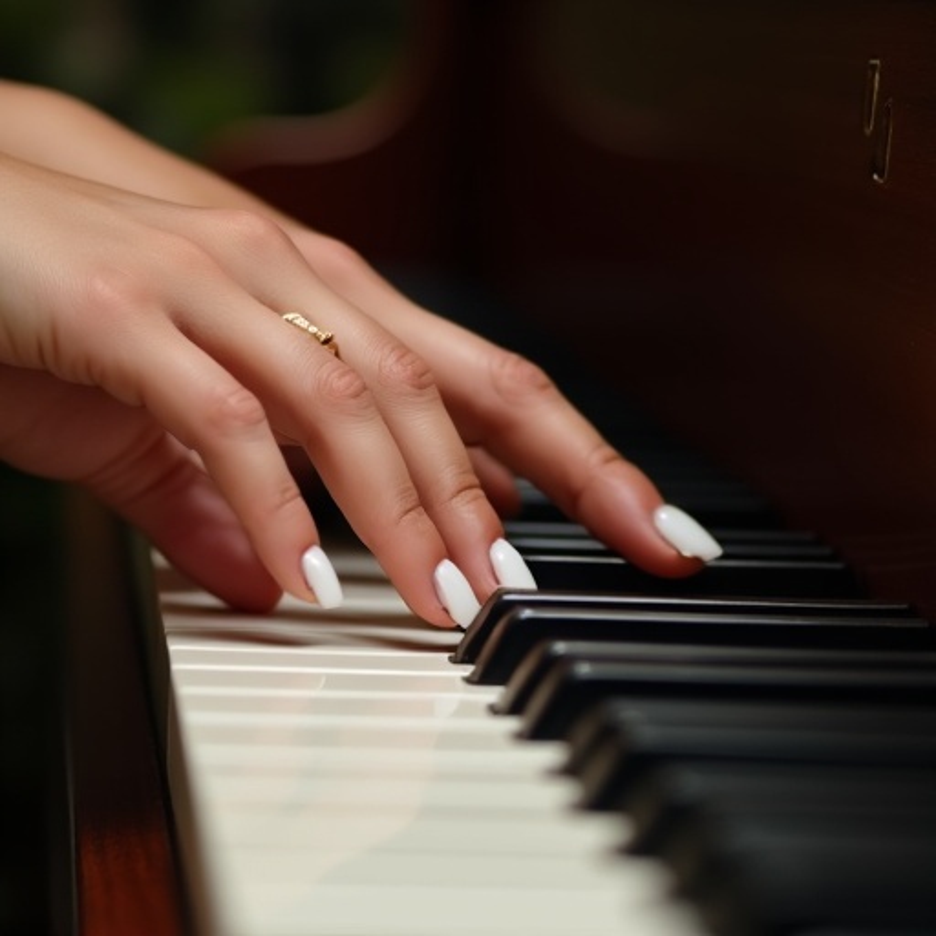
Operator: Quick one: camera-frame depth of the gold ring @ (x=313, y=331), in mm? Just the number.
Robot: 525
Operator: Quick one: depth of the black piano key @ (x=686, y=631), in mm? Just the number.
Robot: 469
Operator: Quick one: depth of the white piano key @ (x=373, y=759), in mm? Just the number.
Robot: 424
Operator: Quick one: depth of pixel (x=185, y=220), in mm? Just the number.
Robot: 534
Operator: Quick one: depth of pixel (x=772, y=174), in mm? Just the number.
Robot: 608
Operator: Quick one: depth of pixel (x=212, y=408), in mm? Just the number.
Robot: 496
